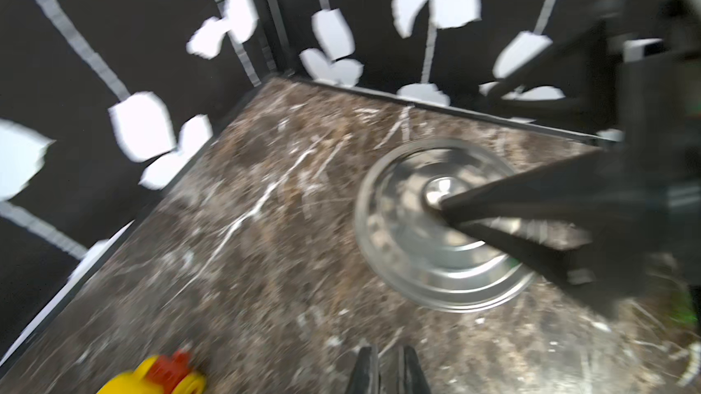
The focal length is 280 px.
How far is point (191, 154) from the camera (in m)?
0.487
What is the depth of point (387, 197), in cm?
40.5
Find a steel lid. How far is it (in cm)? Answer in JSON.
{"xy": [437, 266], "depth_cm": 34.3}
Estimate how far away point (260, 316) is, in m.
0.323
